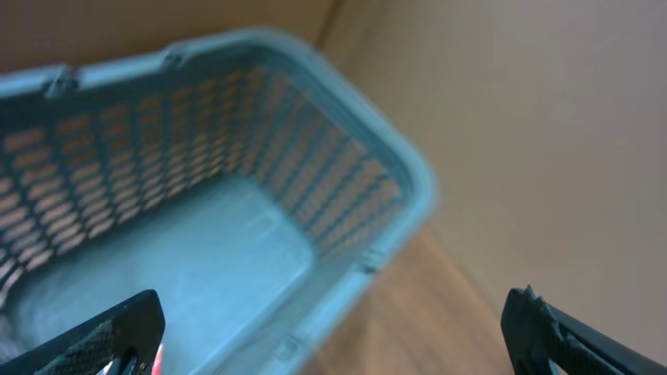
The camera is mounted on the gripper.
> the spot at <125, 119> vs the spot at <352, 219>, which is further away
spot at <352, 219>
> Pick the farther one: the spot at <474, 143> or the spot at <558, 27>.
spot at <474, 143>
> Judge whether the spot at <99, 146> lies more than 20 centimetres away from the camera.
yep
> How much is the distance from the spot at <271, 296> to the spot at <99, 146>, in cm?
29.2
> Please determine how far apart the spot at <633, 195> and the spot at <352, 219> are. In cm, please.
40.1
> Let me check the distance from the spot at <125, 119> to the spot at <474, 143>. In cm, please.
54.9
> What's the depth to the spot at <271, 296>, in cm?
49.4
